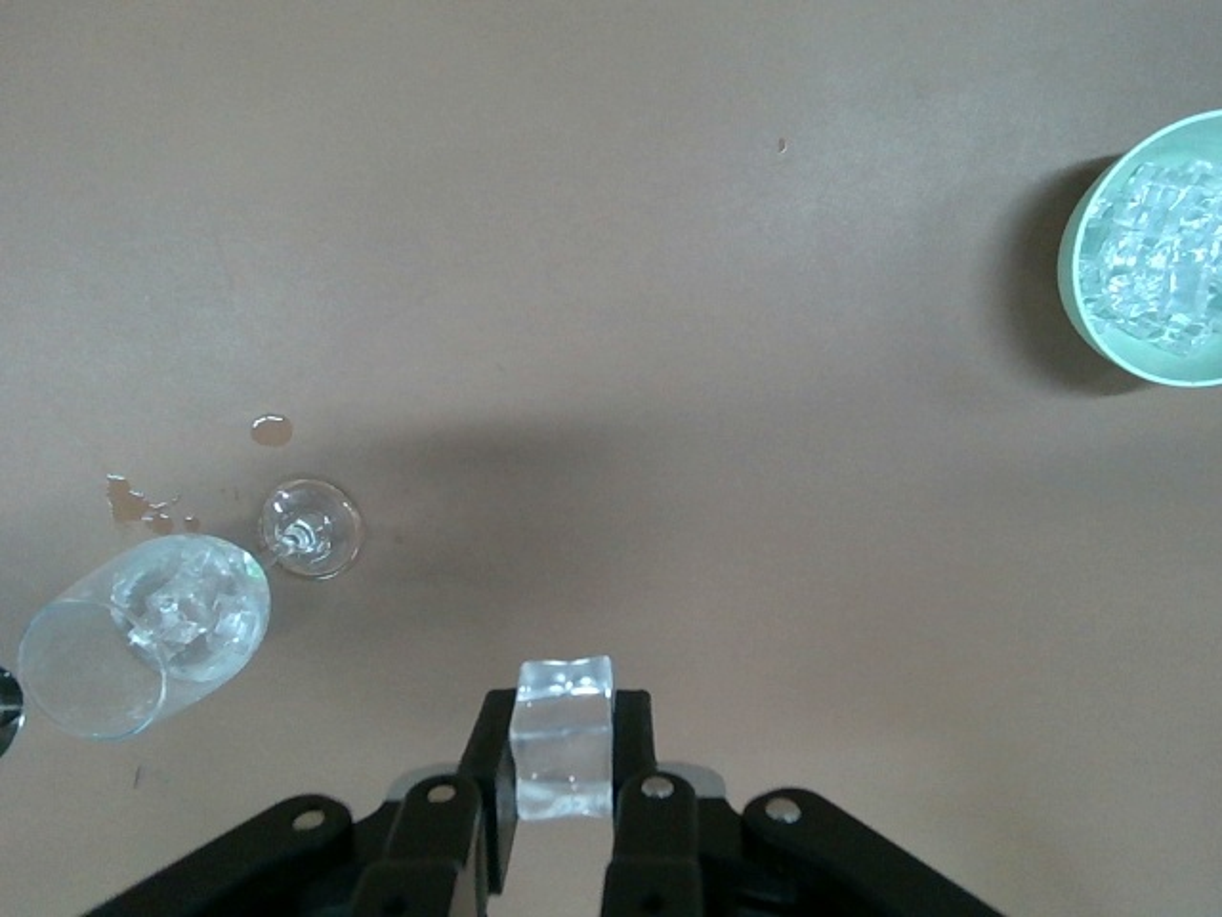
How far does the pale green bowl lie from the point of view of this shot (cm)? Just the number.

39.8

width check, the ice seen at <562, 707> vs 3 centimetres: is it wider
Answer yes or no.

No.

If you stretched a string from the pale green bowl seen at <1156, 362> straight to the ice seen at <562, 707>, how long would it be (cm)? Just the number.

41.0

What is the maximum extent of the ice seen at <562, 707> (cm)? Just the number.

3.3

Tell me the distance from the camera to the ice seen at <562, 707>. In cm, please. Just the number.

14.4

